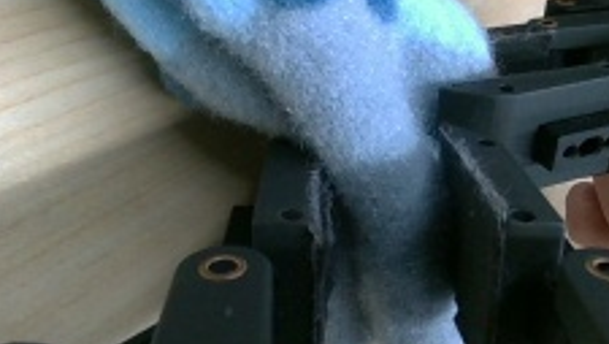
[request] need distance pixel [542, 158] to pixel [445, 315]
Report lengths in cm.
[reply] Approx. 3.7cm
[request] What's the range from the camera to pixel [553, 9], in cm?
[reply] Approx. 16.1cm
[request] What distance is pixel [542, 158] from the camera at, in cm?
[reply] Approx. 10.9cm
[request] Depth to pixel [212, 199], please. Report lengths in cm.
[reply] Approx. 11.2cm
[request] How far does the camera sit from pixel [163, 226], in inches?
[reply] Approx. 4.0in
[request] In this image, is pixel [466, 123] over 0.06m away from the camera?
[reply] Yes
